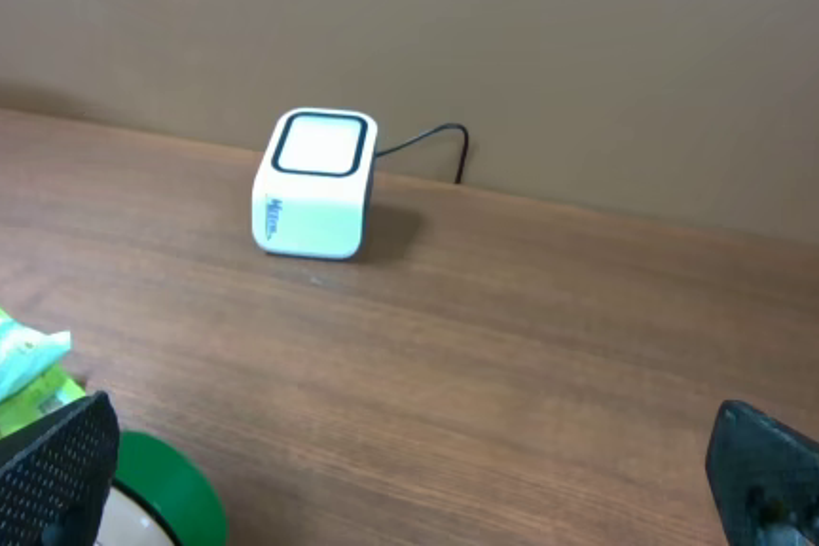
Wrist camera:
the depth move for the green lid to reach the white scanner, relative to the camera, is farther
In this photo, the way the green lid must go, left or right, to reach the white scanner is right.
the on-screen vertical direction for getting the green lid to the white scanner is up
